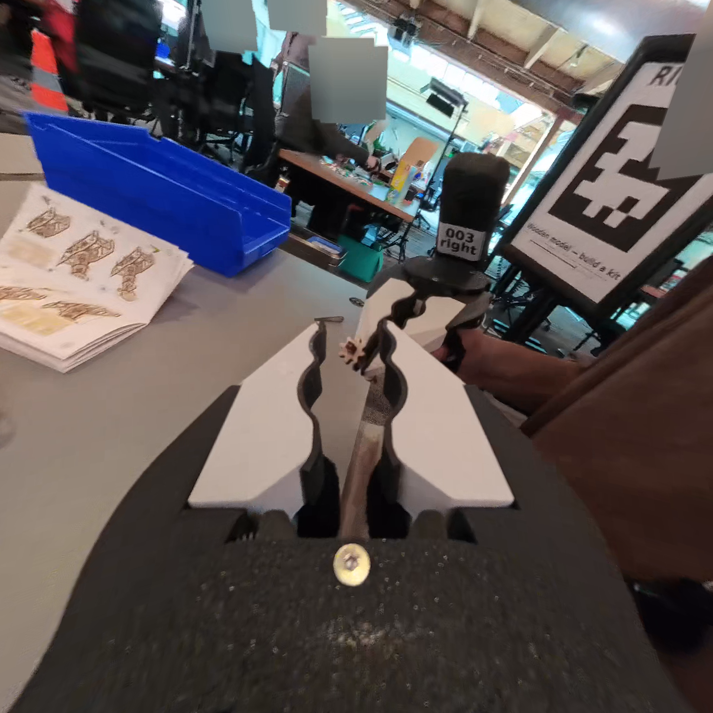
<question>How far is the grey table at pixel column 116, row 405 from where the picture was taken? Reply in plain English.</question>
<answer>Along the camera's viewing axis, the grey table at pixel column 116, row 405 is 23.7 cm out.</answer>
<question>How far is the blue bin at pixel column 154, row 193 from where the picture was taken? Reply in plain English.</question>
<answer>Along the camera's viewing axis, the blue bin at pixel column 154, row 193 is 38.9 cm out.</answer>
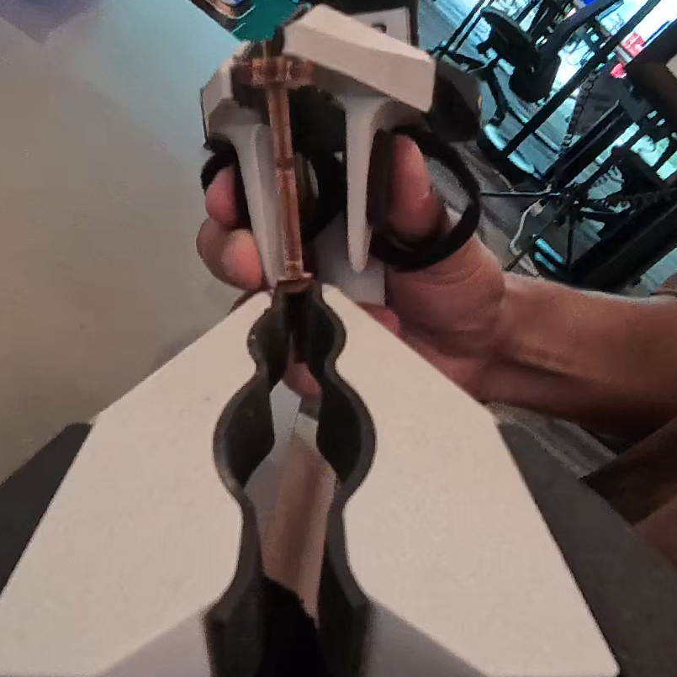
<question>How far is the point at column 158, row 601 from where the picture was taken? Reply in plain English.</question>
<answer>Along the camera's viewing axis, the point at column 158, row 601 is 6.9 cm out.</answer>
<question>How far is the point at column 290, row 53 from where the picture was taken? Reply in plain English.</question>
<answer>Along the camera's viewing axis, the point at column 290, row 53 is 13.9 cm out.</answer>
